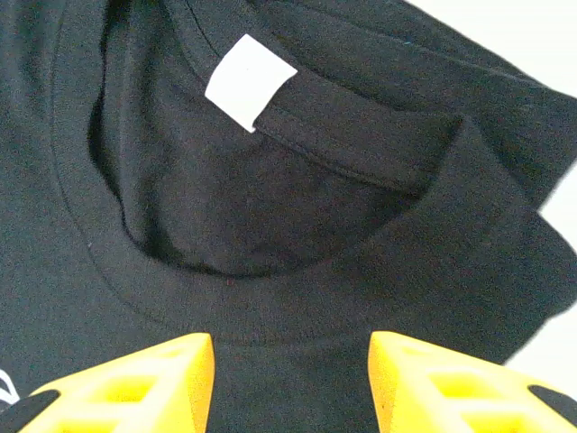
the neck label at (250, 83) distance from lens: 0.135 m
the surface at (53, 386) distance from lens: 0.066 m
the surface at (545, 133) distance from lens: 0.114 m
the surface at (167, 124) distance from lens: 0.151 m
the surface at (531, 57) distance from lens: 0.122 m
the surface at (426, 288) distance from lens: 0.120 m
